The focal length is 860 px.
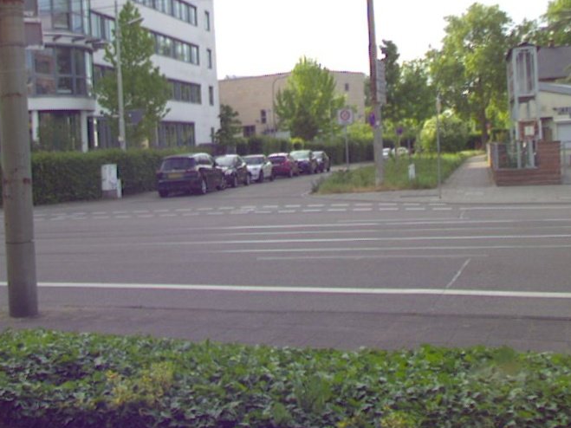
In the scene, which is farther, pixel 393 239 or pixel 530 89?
pixel 530 89

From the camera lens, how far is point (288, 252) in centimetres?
1489

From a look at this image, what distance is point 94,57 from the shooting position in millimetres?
49913

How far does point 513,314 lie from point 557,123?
3721 centimetres

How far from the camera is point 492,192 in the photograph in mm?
28600

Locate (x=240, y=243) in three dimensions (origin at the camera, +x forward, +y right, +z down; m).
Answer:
(16.77, -0.90, 0.55)

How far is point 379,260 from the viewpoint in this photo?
1312 centimetres

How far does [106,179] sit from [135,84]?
8292mm

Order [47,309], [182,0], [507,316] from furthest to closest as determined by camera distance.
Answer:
1. [182,0]
2. [47,309]
3. [507,316]

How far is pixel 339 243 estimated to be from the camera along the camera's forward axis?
51.8 feet

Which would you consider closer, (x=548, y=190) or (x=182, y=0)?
(x=548, y=190)

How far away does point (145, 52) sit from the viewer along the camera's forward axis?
41665mm

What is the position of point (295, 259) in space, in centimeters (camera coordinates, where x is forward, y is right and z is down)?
(1390, 12, 69)

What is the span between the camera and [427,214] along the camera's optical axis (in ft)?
72.5

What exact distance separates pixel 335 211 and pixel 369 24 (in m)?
9.19

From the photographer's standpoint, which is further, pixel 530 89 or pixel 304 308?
pixel 530 89

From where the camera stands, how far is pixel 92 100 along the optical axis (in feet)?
134

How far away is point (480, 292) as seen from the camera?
10446 millimetres

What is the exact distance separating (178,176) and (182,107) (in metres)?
33.0

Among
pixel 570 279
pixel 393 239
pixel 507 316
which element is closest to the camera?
pixel 507 316

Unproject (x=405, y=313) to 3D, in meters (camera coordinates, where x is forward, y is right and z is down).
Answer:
(9.49, 1.24, 1.02)

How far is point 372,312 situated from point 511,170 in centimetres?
2204

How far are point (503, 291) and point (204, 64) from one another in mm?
62690
